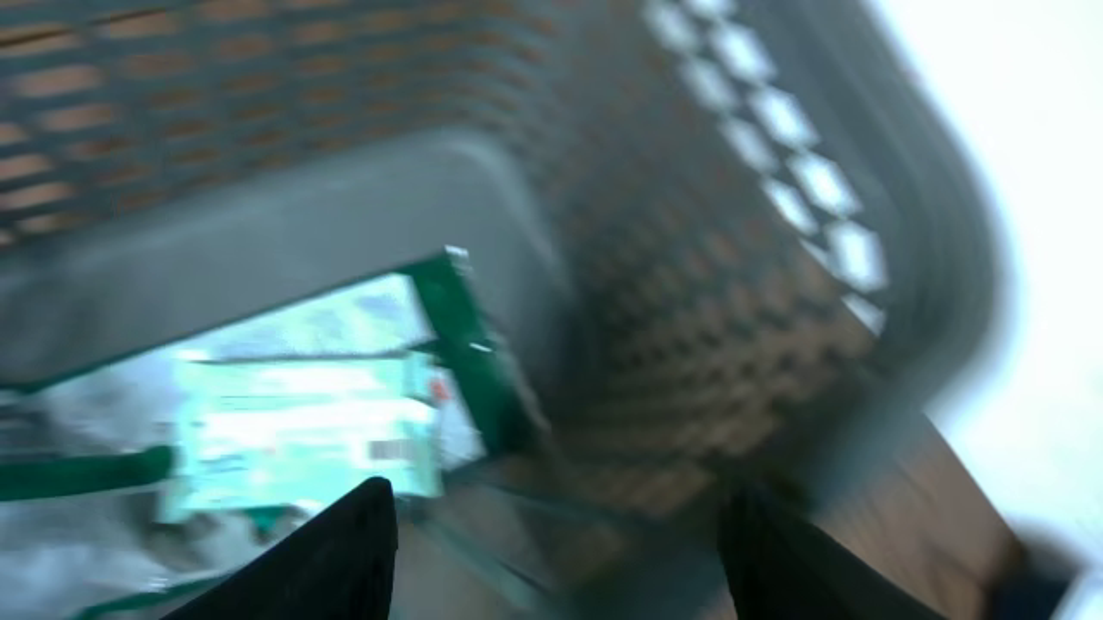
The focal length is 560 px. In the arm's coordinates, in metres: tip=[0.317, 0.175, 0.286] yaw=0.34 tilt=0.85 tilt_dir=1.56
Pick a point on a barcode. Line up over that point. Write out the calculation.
Barcode: at (397, 448)
Spot straight below the gripper: (386, 501)
Gap right in the image: about 0.001 m
Gap up in the image: about 0.028 m
Image right, in the arm's axes = (cos(yaw), sin(yaw)) = (cos(0.34), sin(0.34)) = (0.943, 0.333)
Image up, in the arm's axes = (-sin(yaw), cos(yaw)) = (-0.333, 0.943)
Move = gap right * image right + gap up * image up = 0.001 * (0.943, 0.333) + 0.028 * (-0.333, 0.943) = (-0.008, 0.027) m
New position = tip + move = (0.317, 0.175) + (-0.008, 0.027) = (0.309, 0.202) m
Length of the move = sqrt((-0.008)^2 + 0.027^2) = 0.028 m
Lined up to begin with (within 0.02 m)? 0.028 >= 0.02, so no
